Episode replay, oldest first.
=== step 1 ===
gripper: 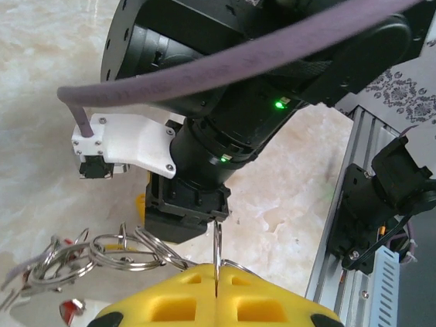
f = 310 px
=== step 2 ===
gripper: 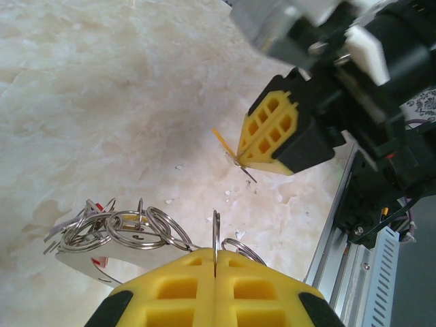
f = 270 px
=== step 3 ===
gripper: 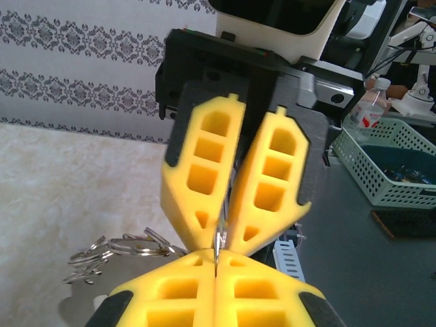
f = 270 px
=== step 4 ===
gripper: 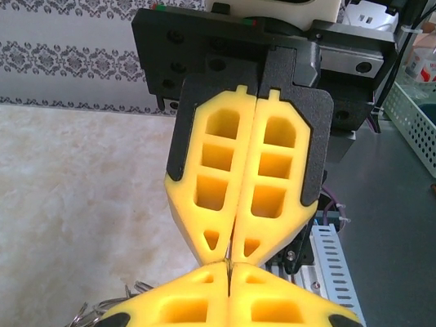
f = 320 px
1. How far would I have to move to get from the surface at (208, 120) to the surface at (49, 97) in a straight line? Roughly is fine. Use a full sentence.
Between the surface at (208, 120) and the surface at (49, 97), the distance is 76 cm.
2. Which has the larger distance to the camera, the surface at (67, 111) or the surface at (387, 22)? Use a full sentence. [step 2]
Of the surface at (67, 111) and the surface at (387, 22), the one with the larger depth is the surface at (67, 111).
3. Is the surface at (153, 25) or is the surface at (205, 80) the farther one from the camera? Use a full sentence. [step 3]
Looking at the surface at (153, 25) and the surface at (205, 80), the one further back is the surface at (153, 25).
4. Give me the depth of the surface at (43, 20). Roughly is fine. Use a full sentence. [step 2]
The z-distance from the camera to the surface at (43, 20) is 40 cm.
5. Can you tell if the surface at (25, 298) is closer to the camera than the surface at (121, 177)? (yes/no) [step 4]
Yes.
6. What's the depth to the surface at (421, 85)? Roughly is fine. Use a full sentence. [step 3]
Relative to the camera, the surface at (421, 85) sits at a depth of 104 cm.
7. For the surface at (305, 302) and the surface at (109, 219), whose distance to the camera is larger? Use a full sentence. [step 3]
Of the surface at (305, 302) and the surface at (109, 219), the one sitting further away is the surface at (109, 219).
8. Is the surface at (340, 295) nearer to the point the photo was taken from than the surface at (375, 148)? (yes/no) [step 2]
No.
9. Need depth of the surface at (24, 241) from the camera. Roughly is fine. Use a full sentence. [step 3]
The surface at (24, 241) is at a depth of 41 cm.
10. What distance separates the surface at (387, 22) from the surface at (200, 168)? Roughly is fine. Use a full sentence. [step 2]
From the surface at (387, 22) to the surface at (200, 168) it is 26 cm.
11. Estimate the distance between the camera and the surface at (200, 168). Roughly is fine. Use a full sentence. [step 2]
The distance from the camera to the surface at (200, 168) is 36 cm.
